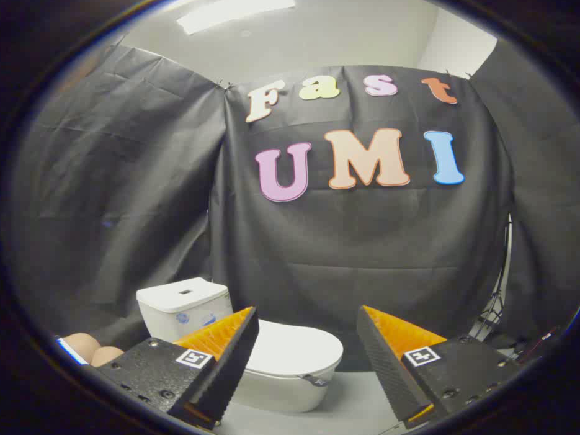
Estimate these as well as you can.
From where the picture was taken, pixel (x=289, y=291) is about 85 centimetres away.
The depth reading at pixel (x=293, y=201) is 90 centimetres.
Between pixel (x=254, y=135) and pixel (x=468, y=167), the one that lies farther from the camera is pixel (x=254, y=135).
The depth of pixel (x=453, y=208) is 63 centimetres.
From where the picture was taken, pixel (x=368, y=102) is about 78 centimetres away.
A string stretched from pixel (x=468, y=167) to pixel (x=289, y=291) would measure 106 centimetres.
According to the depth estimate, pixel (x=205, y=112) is 99 centimetres from the camera.
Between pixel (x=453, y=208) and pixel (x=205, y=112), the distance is 146 centimetres.
